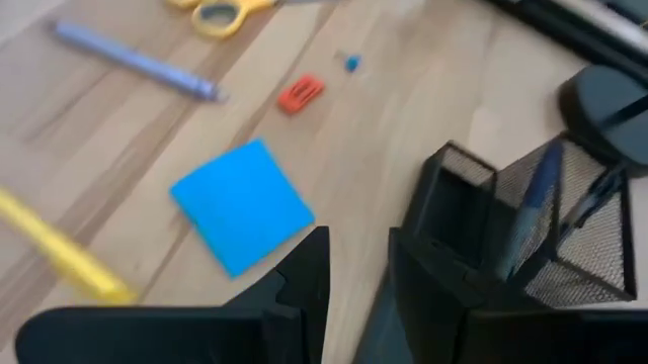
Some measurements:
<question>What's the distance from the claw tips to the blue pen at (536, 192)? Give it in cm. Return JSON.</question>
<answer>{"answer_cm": 17.8}</answer>
